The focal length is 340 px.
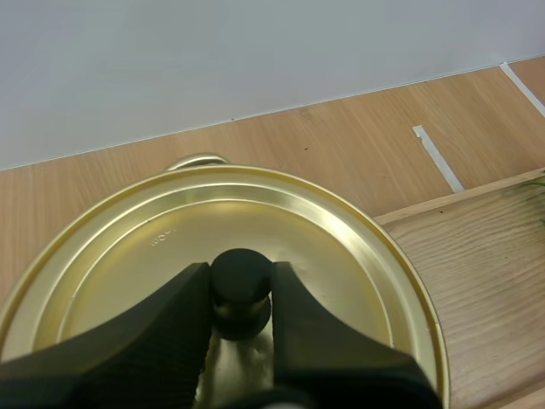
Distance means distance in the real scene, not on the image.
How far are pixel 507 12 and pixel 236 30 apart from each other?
0.950 feet

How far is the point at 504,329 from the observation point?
0.854 feet

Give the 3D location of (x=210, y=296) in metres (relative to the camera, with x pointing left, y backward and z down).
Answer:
(0.022, -0.122, 0.033)

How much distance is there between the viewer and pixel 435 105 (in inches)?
14.97

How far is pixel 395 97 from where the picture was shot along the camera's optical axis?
0.381 metres

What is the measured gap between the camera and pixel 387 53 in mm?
338

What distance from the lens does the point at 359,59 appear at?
13.08 inches

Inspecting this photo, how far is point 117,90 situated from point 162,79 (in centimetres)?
3.6

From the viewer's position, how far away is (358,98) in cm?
37.7

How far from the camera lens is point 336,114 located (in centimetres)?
36.4

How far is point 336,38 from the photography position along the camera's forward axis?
298 millimetres

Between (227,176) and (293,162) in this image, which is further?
(293,162)

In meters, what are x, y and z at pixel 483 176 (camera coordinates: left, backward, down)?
(-0.214, -0.338, -0.028)

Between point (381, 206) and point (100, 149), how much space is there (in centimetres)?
26.8

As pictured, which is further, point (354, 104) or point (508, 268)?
point (354, 104)

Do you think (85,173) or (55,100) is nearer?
(55,100)

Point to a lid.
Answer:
[257, 218]

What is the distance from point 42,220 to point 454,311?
344 mm
